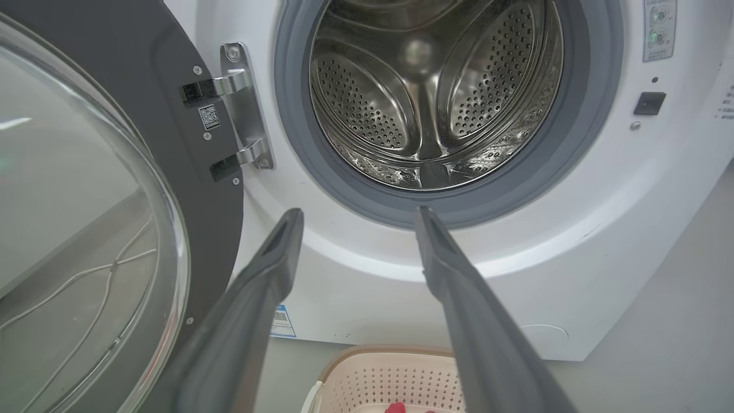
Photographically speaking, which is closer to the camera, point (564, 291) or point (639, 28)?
point (639, 28)

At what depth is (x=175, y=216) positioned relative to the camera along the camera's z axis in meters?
0.178

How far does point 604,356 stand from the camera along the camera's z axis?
1.700 ft

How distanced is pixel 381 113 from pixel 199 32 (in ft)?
1.565

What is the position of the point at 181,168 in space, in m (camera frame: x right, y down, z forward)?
(-0.163, -0.027, 0.251)

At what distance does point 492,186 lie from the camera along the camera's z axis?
1.226 feet

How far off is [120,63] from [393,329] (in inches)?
19.57

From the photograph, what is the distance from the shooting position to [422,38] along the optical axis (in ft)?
1.935

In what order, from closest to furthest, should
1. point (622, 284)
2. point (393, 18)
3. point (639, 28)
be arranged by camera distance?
point (639, 28) → point (622, 284) → point (393, 18)

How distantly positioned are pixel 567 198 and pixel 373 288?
28.8 centimetres

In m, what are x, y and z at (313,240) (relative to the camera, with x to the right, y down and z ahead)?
(-0.074, 0.059, 0.409)

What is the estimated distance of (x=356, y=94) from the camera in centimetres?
68.3

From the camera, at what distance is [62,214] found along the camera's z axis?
0.633 feet

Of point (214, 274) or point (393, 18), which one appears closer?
point (214, 274)

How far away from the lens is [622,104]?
266mm

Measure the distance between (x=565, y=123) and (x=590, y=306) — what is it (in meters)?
0.286

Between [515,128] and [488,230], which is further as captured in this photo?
[515,128]

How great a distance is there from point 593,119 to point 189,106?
38.5 cm

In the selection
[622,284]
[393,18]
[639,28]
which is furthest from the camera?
[393,18]

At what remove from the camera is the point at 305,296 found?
0.472 meters

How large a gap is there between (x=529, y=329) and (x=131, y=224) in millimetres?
543

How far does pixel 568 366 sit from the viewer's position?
51.0 cm

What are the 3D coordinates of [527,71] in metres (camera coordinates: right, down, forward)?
(0.363, -0.285, 0.617)
